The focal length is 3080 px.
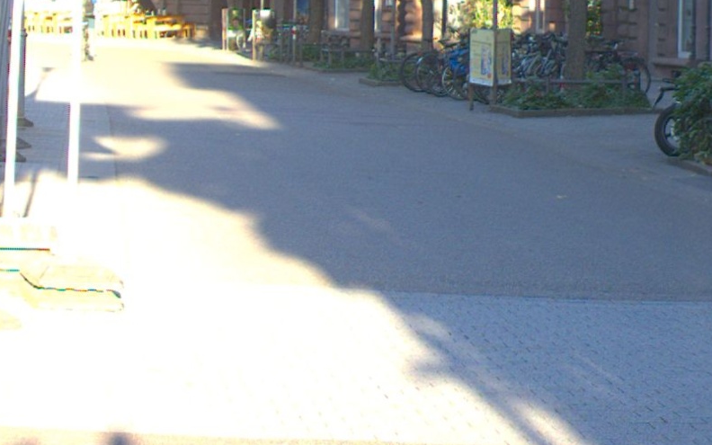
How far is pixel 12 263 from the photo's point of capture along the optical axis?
16.0 meters

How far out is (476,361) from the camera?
14.2m

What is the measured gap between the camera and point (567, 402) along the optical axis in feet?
41.9

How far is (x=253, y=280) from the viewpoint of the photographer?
694 inches

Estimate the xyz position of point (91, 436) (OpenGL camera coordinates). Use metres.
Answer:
(-0.95, -0.76, -11.06)

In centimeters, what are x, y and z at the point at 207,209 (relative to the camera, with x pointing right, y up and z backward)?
(-111, 9, -2299)

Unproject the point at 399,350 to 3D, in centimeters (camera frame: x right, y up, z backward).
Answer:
(20, -59, -1436)

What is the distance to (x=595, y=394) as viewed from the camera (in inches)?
514

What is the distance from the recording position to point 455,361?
14191mm

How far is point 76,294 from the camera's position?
1511 centimetres

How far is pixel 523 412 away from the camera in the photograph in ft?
40.4

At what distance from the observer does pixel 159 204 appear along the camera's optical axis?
23.4 meters
